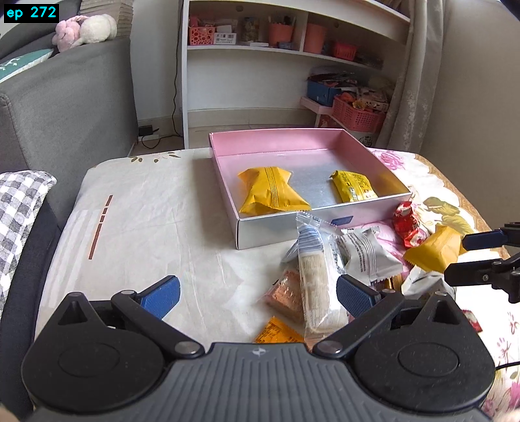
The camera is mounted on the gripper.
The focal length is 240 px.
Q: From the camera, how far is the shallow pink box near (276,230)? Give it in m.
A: From the lens, the shallow pink box near (276,230) is about 0.255 m away.
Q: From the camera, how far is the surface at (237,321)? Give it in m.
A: The surface at (237,321) appears at a camera distance of 0.203 m.
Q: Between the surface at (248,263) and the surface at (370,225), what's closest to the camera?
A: Of the surface at (248,263) and the surface at (370,225), nearest the camera position is the surface at (248,263).
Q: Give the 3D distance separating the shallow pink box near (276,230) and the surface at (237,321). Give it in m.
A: The straight-line distance between the shallow pink box near (276,230) and the surface at (237,321) is 0.102 m.
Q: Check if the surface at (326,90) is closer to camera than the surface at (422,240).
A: No.
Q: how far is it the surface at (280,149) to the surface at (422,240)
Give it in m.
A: As the crow flies, the surface at (280,149) to the surface at (422,240) is 0.275 m.
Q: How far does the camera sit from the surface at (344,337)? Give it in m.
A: The distance from the camera to the surface at (344,337) is 0.064 m.
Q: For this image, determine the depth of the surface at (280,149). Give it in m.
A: The surface at (280,149) lies at roughly 0.407 m from the camera.
